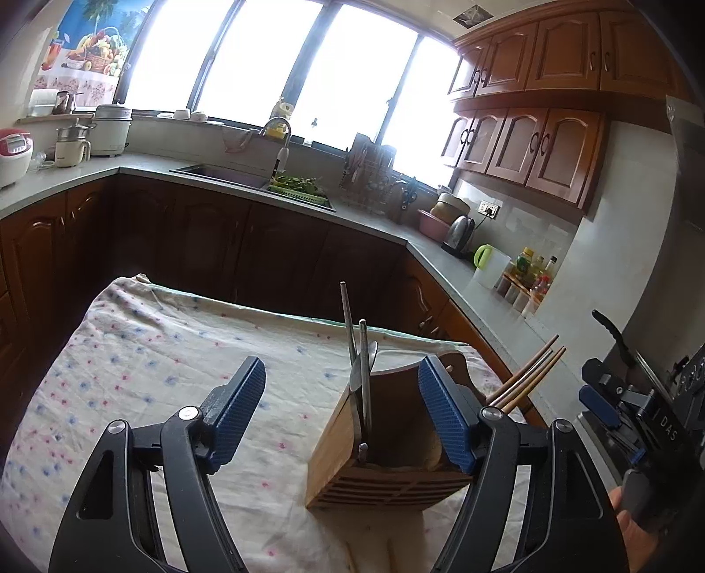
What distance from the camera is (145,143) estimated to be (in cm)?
124.9

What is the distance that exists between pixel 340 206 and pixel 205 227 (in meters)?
0.677

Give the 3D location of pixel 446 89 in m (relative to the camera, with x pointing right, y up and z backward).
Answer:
(0.724, 1.351, -1.370)

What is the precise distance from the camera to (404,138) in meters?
1.670

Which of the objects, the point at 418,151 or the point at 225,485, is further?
the point at 418,151

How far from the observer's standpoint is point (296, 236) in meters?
1.157

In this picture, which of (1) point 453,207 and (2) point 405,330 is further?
(1) point 453,207

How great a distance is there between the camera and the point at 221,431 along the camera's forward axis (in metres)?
0.070

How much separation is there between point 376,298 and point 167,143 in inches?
63.11

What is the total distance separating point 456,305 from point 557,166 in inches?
27.69

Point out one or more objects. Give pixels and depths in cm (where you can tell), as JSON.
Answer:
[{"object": "kettle", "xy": [461, 232], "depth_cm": 131.2}, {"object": "wooden utensil holder", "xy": [388, 467]}, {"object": "cloth-covered table", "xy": [176, 352], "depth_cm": 31.4}, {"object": "dish rack", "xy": [375, 180], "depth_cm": 142.7}, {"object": "sink", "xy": [247, 176], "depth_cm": 138.0}]

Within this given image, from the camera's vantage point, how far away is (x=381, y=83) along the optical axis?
1.465m

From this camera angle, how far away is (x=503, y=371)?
554 mm

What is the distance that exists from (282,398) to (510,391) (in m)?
0.265

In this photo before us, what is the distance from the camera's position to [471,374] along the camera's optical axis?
50.8 cm

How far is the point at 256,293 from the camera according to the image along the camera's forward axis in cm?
126.9

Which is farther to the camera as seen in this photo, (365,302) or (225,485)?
(365,302)

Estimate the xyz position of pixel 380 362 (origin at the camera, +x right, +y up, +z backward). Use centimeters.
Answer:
(7.1, -12.7, -45.7)
